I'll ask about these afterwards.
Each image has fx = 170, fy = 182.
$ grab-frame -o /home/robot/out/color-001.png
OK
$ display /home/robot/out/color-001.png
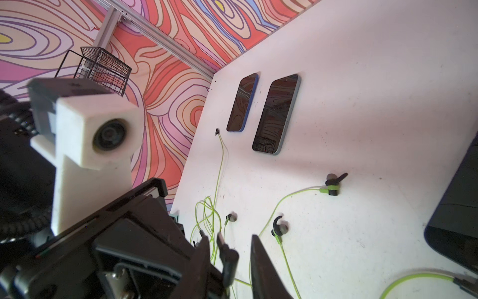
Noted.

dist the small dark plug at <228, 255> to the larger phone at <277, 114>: 28 cm
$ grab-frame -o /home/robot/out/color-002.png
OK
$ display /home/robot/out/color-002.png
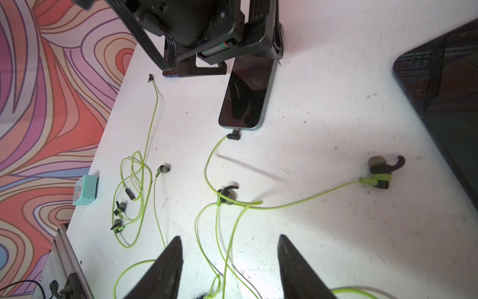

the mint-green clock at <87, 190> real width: 6 cm
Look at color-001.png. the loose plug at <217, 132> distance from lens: 51 cm
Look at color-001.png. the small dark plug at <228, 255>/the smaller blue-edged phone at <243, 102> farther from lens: The smaller blue-edged phone
